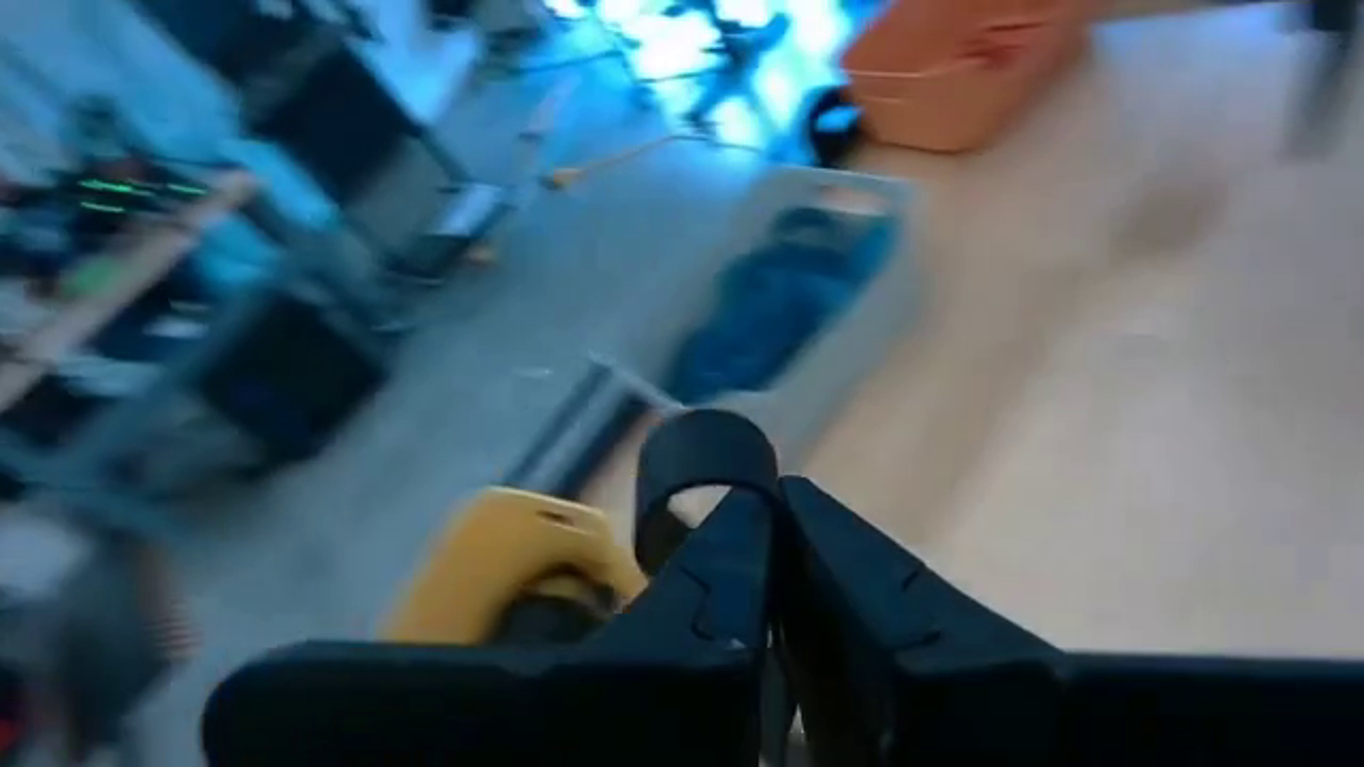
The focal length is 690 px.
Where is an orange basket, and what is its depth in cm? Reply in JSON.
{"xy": [949, 41], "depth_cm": 61.5}
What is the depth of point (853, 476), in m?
0.40
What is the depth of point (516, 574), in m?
0.43
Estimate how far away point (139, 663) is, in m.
2.21
